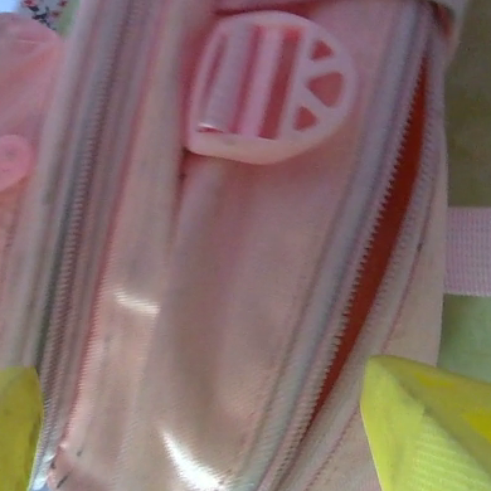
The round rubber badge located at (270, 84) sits 67 mm from the gripper's fingertips.
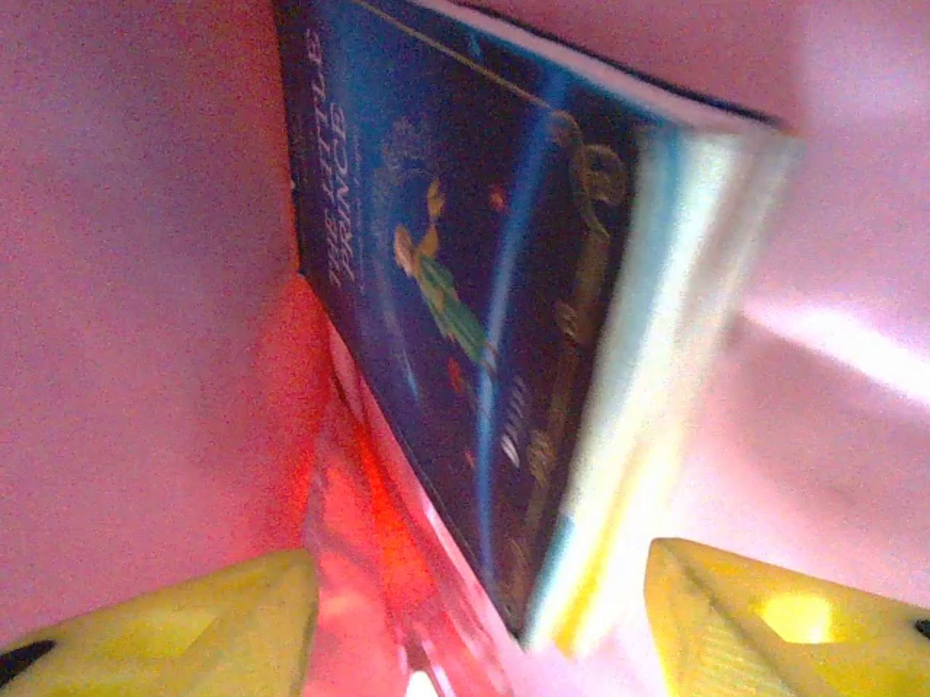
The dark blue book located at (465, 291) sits 60 mm from the gripper's fingertips.
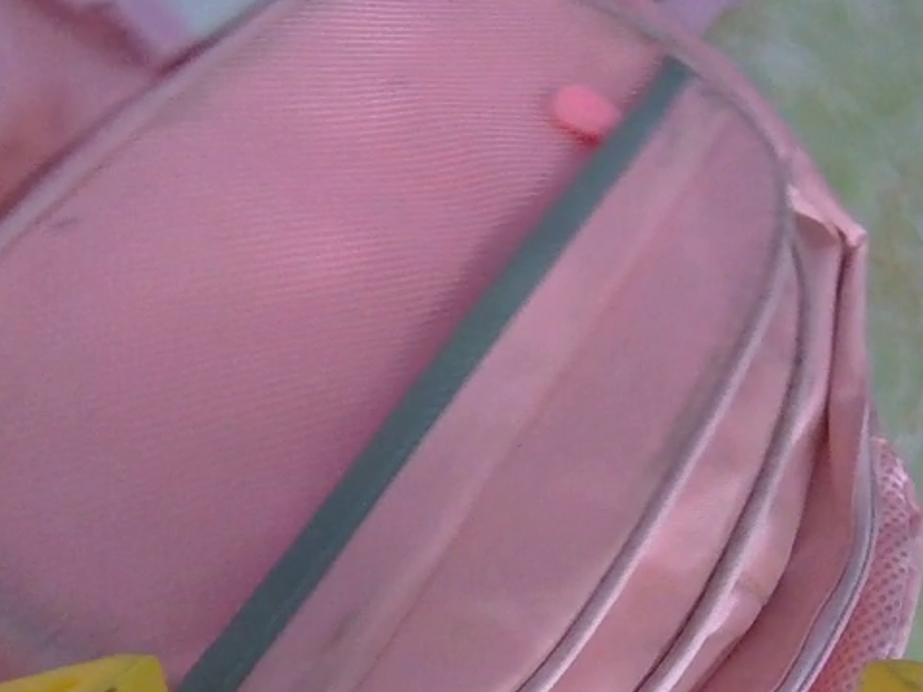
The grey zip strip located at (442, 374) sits 84 mm from the gripper's fingertips.
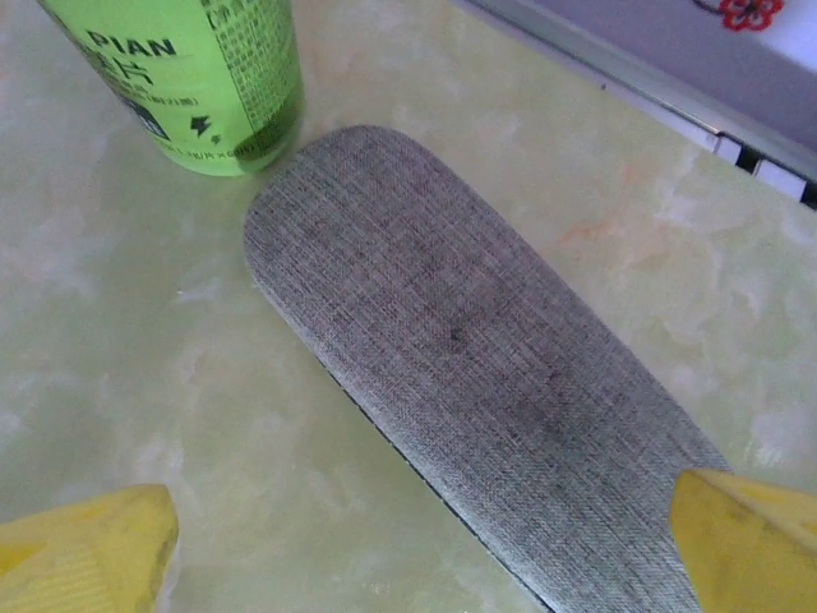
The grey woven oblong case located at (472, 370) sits 42 mm from the gripper's fingertips.
